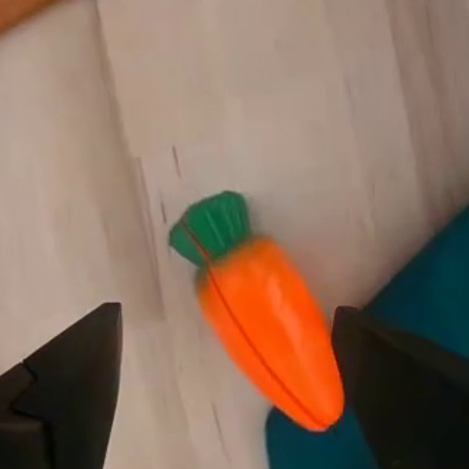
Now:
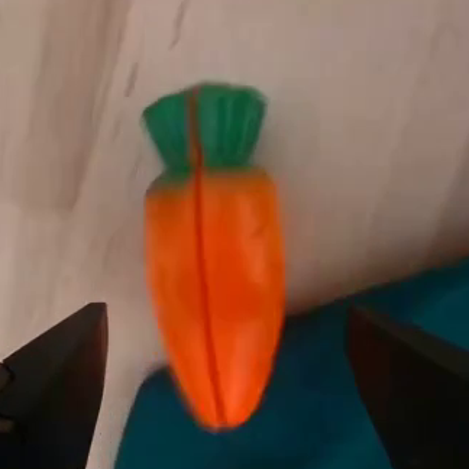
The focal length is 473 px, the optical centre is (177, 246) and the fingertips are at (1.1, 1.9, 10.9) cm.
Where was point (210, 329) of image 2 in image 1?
[269, 366]
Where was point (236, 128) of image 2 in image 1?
[222, 223]
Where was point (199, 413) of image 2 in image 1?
[303, 425]
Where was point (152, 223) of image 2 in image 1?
[204, 306]
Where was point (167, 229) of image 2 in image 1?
[211, 307]
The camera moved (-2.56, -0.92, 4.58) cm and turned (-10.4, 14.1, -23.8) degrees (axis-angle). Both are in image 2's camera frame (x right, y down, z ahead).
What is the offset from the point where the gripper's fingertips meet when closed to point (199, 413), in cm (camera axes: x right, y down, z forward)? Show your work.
Same point in image 1: (303, 425)
Lens distortion: small
Without the rotation = (303, 425) rotated by (10.4, -14.1, 23.8) degrees = (124, 342)
Parallax in x = 124 − 199 = -75 px
Pixels from centre = 124 − 177 = -53 px
Depth = (focal length × move right − pixels from centre × move ahead) ÷ parallax = (473 × (-2.56) − (-53) × 4.58) ÷ (-75) = (-1210.88 − (-242.74)) ÷ (-75) = -968.14 ÷ (-75) = 12.9 cm
Right of the camera = (x − centre x) × depth ÷ focal length = (199 − 177) × 12.9 ÷ 473 = 0.6 cm
Down from the camera = (y − centre y) × depth ÷ focal length = (413 − 246) × 12.9 ÷ 473 = 4.6 cm
Offset = (right, down, depth) − fingertips = (0.6, 4.6, 12.9) − (1.1, 1.9, 10.9) = (-0.5, 2.7, 2.0) cm
Between the fingers? no
